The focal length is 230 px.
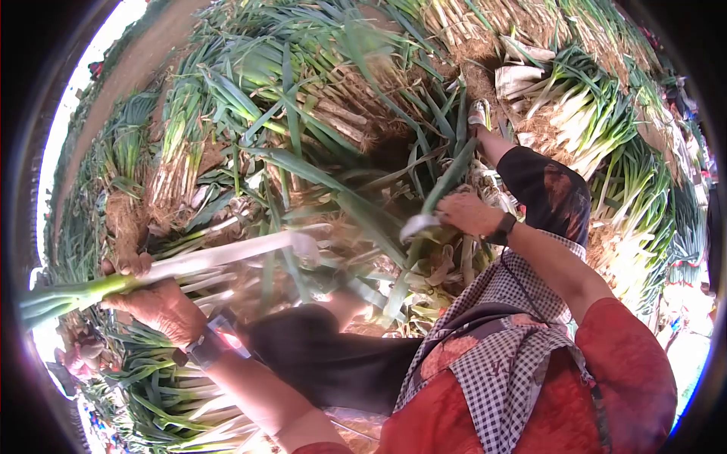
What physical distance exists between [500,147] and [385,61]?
0.500 meters

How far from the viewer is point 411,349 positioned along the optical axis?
0.371 metres

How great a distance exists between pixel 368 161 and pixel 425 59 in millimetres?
562

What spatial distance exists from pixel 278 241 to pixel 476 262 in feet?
1.577

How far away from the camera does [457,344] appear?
1.064ft

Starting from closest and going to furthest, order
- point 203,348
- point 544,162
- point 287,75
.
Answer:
point 203,348, point 544,162, point 287,75

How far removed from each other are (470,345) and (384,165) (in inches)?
19.94

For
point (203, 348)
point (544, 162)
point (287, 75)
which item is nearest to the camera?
point (203, 348)

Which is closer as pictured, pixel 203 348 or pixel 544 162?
pixel 203 348

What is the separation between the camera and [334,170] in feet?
2.057

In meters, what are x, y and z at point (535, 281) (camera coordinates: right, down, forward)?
(0.308, 0.075, 0.355)

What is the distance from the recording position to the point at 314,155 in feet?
2.093

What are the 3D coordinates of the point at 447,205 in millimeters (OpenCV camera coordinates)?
(155, -74, 454)

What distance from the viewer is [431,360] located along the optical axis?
323 mm

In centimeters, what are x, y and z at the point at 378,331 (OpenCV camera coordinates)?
(2.2, 29.5, 72.8)

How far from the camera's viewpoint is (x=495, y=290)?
0.401 meters

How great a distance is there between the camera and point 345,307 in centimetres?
62.7

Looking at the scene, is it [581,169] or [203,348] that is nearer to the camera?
[203,348]

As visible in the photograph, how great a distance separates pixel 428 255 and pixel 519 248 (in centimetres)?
24.0

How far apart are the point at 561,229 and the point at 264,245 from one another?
1.712ft

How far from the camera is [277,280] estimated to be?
72.8cm

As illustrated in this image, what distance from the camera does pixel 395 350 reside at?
367 mm
